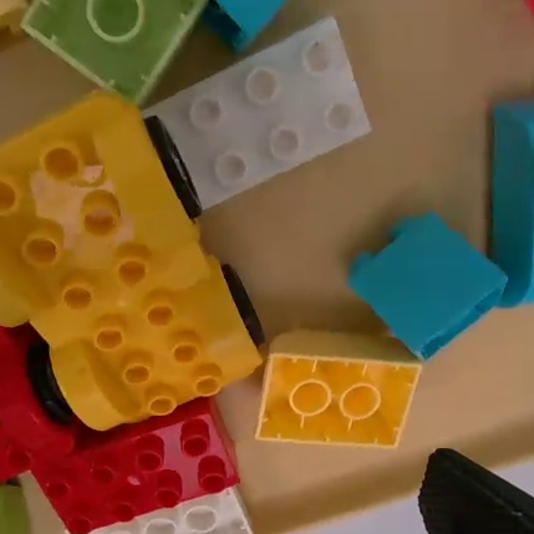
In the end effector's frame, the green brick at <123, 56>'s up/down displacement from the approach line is 7.5 centimetres up.
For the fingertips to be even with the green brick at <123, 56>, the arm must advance 6.3 centimetres.
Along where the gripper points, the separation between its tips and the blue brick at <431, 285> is 5.8 centimetres.
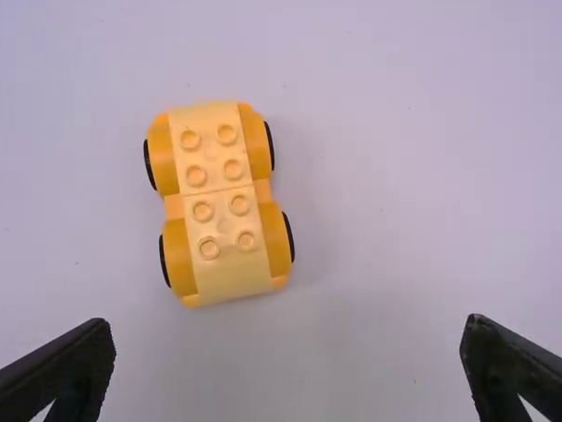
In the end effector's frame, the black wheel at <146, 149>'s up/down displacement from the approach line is 2.2 centimetres up.
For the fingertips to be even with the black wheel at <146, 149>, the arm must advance 9.2 centimetres.
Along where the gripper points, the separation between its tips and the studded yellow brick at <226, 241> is 5.9 centimetres.
